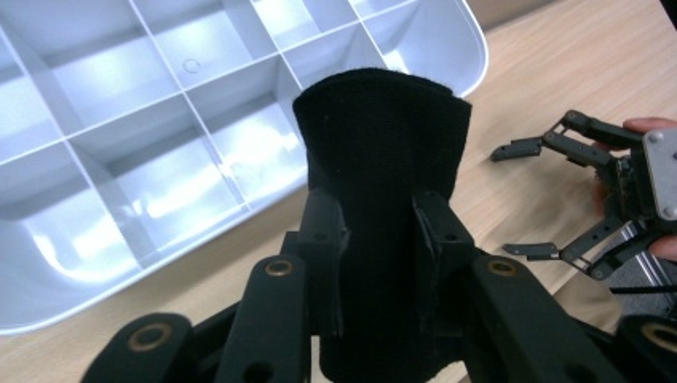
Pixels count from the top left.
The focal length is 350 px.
What is the distance between the camera and the clamped black fabric roll at pixel (x=382, y=166)? No need to be exact.
91mm
camera to the point at (x=131, y=267) distance pls
No need to be exact.
217mm
How far does the camera sit from the point at (x=59, y=225)? No need to be exact.
210mm
Camera-wise, the point at (x=516, y=32) or the point at (x=553, y=134), which is closer?
the point at (x=553, y=134)
Check if the point at (x=278, y=37) is closer to camera than the point at (x=650, y=42).
yep
In the actual world, the point at (x=131, y=267) is how far from the clamped black fabric roll at pixel (x=382, y=166)? No need to be exact.
197mm
